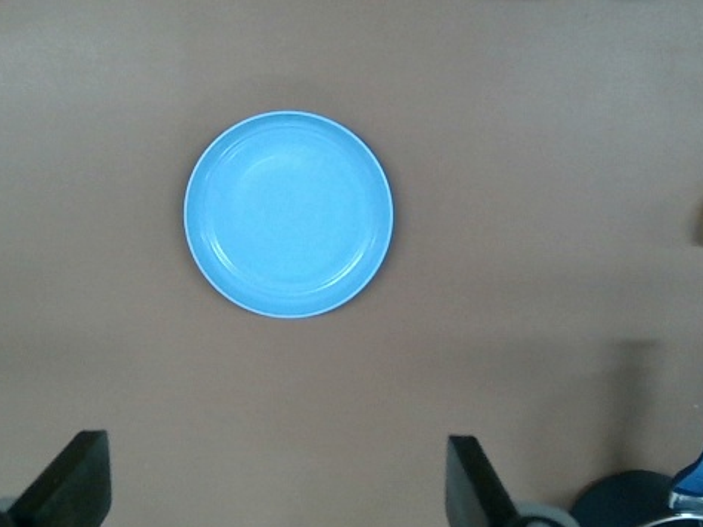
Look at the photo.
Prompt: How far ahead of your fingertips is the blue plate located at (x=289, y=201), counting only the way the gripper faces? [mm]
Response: About 408 millimeters.

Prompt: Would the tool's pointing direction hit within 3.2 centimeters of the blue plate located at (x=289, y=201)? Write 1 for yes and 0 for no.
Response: 0

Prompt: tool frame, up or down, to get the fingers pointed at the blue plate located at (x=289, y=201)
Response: Up.

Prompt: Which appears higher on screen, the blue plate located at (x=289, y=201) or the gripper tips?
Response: The blue plate located at (x=289, y=201).

